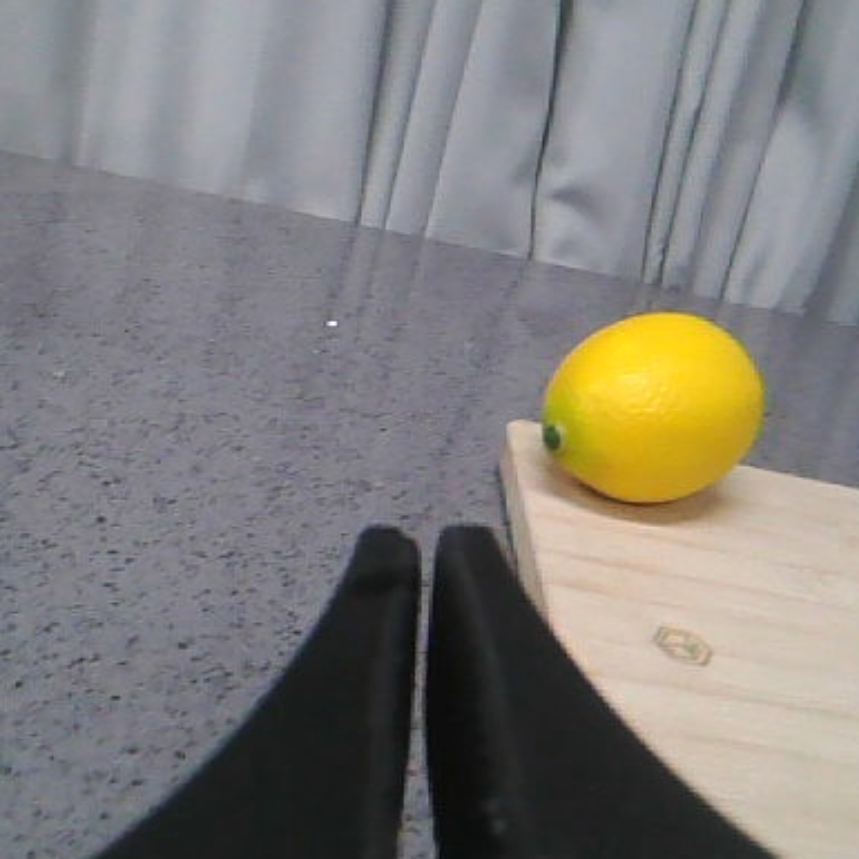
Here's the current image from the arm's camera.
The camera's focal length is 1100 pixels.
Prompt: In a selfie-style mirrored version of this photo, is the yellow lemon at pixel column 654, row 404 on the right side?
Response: no

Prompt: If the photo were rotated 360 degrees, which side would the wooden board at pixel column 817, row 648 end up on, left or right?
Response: right

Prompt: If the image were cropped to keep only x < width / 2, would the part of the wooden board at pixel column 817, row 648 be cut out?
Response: yes

